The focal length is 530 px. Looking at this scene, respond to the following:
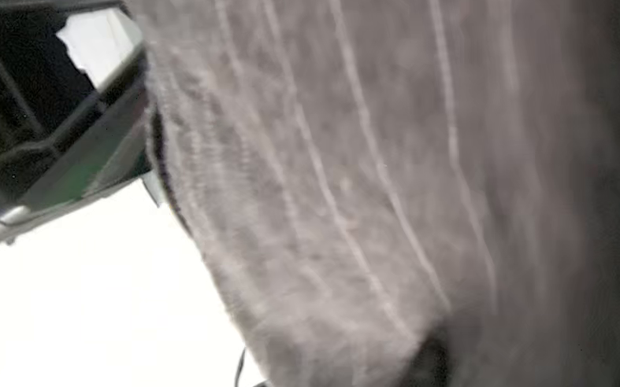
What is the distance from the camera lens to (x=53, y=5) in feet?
0.631

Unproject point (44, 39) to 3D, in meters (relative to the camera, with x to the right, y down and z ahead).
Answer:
(-0.075, -0.045, 0.190)

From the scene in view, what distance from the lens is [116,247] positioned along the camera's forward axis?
0.766 metres

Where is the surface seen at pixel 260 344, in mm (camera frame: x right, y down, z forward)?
(-9, 31, 143)

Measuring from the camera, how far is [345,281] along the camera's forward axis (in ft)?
0.357

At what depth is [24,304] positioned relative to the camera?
759mm

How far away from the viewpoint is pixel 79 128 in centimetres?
19.6

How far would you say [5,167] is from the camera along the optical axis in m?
0.184

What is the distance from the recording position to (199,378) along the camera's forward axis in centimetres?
89.6

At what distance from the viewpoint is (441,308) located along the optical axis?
9.0 cm

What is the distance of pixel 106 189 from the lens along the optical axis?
223 mm
